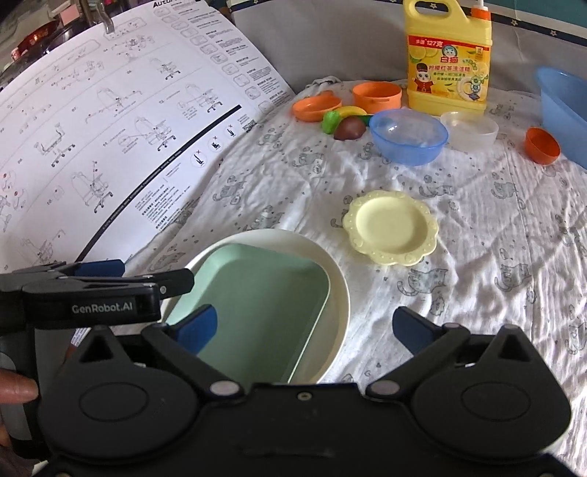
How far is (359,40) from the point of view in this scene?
1.609 ft

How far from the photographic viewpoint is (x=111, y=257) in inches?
13.42

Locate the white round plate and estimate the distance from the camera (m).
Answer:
[339, 290], 0.222 m

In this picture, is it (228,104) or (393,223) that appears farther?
(228,104)

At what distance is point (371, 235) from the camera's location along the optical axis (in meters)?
0.269

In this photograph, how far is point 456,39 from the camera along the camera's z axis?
0.287 metres

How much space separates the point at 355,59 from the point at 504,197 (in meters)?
0.475

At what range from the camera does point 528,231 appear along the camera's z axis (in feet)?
0.770

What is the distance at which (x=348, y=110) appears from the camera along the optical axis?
42.2 cm

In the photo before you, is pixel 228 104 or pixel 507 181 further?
pixel 228 104

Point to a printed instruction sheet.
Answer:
[109, 128]

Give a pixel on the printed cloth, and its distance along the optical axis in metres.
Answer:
(495,238), 0.242 metres

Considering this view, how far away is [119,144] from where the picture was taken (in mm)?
365

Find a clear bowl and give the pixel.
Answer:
(470,129)

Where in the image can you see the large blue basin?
(561, 110)

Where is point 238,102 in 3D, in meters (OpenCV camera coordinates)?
(-0.144, -0.305, 0.529)

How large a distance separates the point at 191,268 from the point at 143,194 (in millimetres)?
200

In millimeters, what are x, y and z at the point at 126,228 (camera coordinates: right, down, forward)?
(-276, -22, 359)

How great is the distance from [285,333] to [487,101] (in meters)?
0.535

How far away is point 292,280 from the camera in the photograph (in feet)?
0.819

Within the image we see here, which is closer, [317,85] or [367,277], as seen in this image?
[367,277]
